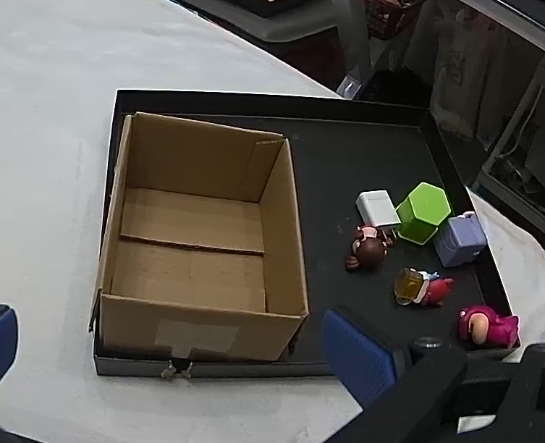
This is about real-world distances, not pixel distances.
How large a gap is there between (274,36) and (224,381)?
1.921 ft

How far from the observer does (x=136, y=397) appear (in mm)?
394

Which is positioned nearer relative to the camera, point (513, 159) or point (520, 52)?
point (520, 52)

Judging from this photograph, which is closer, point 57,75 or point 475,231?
point 475,231

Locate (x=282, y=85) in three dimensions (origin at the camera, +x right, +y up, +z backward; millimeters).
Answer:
(16, 176, -690)

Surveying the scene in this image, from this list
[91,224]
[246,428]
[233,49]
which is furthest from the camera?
[233,49]

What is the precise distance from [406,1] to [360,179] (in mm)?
483

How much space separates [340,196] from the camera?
1.916 ft

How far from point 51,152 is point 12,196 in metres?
0.073

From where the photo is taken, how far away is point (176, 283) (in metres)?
0.461

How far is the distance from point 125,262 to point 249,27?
0.510 meters

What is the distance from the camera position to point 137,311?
349 mm

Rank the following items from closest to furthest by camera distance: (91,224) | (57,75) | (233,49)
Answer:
(91,224), (57,75), (233,49)

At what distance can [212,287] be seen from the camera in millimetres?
467

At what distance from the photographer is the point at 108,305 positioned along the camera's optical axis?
1.133ft

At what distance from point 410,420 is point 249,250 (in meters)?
0.427

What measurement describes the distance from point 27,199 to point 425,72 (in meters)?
0.895

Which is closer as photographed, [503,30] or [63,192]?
[63,192]

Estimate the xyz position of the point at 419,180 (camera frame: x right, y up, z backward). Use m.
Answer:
(0.176, 0.046, -0.624)

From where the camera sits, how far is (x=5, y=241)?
0.454 m

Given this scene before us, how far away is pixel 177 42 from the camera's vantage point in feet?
2.369

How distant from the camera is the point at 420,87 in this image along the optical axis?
1097mm

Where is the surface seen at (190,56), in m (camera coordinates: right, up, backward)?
(-0.108, 0.225, -0.706)
